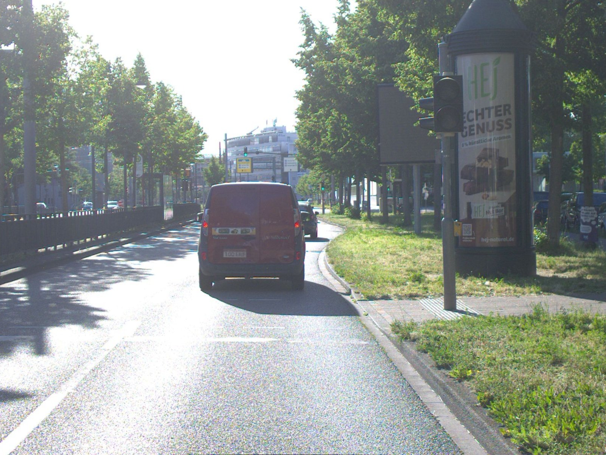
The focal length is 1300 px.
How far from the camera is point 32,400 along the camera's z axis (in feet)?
33.7

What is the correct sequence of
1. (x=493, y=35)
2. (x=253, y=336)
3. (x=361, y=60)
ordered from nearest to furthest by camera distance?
(x=253, y=336) < (x=493, y=35) < (x=361, y=60)

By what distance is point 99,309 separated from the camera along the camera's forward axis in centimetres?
1844

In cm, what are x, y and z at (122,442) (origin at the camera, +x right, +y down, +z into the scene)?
(-120, 142, 865)

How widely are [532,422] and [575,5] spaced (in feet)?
61.3

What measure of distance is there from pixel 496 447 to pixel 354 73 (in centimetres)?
4320

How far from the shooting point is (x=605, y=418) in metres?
8.16

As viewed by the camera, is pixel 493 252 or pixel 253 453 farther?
pixel 493 252

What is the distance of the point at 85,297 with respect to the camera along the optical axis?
829 inches

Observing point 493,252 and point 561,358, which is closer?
point 561,358

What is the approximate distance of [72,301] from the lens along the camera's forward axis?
1991 centimetres

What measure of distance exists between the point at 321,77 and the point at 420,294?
3860 cm

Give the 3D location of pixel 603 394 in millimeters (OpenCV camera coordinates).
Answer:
(2136, 1179, 9286)

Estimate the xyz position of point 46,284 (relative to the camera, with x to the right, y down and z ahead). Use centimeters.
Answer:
(-474, 105, 2394)

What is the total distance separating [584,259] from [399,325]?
518 inches

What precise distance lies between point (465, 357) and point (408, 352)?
1.49 metres

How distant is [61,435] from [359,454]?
205cm

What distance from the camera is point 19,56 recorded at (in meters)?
28.4

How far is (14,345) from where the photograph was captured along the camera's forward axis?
45.8 ft

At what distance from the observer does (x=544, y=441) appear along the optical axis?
7674 millimetres

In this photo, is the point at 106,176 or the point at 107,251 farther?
the point at 106,176

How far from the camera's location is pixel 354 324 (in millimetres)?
16577

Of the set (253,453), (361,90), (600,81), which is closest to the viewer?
(253,453)
